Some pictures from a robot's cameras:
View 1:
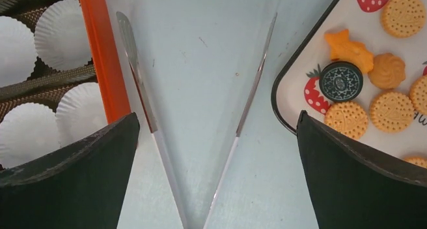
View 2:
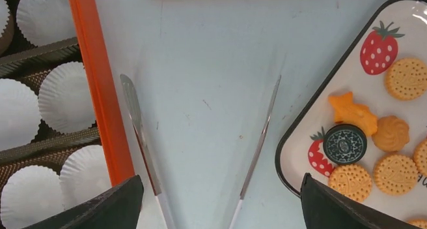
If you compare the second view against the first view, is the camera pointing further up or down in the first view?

down

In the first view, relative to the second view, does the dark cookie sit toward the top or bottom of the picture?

top

